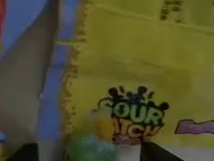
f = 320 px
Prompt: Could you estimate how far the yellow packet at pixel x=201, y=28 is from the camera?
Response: 0.09 metres

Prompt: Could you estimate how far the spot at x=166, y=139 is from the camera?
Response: 0.11 metres

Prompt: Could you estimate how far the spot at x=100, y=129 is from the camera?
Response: 0.10 metres

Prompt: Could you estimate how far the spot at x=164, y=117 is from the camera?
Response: 0.10 metres

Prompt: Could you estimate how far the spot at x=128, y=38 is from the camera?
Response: 0.09 metres

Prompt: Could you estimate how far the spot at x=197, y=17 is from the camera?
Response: 0.09 metres

